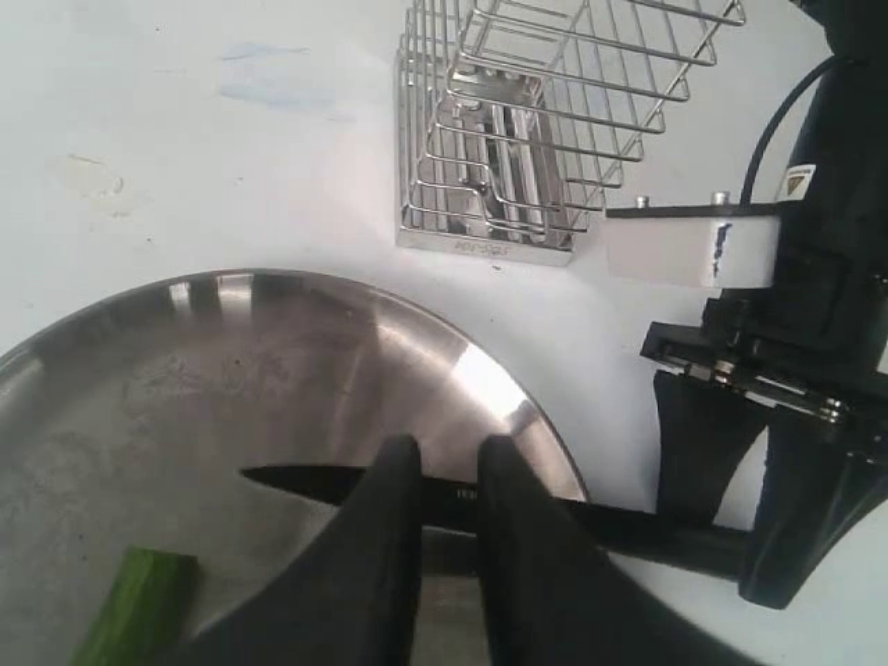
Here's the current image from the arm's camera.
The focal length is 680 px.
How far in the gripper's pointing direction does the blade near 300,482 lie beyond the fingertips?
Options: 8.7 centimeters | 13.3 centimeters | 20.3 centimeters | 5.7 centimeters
13.3 centimeters
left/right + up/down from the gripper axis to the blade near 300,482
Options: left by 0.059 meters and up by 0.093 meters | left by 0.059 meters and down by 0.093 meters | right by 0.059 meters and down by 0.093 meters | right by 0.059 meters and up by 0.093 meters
left by 0.059 meters and down by 0.093 meters
